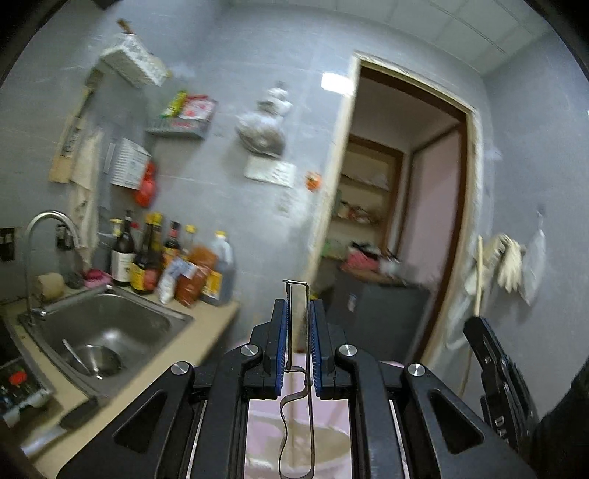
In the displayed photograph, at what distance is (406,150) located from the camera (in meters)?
1.967

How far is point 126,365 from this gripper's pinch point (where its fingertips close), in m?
0.619

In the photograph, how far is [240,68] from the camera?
29.46 inches

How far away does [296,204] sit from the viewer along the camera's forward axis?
0.809 meters

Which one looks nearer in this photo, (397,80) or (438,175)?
(397,80)

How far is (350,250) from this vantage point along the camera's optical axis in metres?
2.036

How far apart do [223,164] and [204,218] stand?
0.218m

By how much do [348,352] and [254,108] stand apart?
93.2 cm

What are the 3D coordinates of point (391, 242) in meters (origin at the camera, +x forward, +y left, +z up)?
(2.014, -0.912, 0.060)

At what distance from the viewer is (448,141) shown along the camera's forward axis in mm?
1260

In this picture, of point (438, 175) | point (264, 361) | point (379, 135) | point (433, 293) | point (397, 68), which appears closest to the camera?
point (264, 361)

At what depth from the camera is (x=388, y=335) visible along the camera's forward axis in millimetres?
1241

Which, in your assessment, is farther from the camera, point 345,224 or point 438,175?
point 345,224

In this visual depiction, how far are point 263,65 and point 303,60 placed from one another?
180 mm

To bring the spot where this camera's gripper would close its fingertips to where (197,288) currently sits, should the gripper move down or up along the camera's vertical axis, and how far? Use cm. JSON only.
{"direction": "down", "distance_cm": 9.5}

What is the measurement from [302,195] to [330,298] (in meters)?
1.083

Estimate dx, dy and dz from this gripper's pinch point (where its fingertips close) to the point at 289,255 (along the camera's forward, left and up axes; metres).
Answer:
(0.694, 0.024, 0.011)

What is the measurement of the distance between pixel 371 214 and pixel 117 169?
2.087m

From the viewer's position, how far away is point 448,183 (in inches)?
49.46

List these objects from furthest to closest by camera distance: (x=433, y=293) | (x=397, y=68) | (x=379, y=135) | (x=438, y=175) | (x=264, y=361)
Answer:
(x=379, y=135) > (x=438, y=175) > (x=433, y=293) > (x=397, y=68) > (x=264, y=361)

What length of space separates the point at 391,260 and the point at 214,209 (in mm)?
1273

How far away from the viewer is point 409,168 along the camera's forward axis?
1911 millimetres

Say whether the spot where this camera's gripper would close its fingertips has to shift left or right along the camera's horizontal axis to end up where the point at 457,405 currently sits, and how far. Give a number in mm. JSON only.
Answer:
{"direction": "right", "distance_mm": 50}

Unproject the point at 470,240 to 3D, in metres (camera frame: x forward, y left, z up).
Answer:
(0.828, -0.821, 0.036)

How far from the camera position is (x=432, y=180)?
1489 mm

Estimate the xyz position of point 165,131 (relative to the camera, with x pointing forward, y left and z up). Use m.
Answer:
(0.675, 0.501, 0.447)

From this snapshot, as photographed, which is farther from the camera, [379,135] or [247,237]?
[379,135]
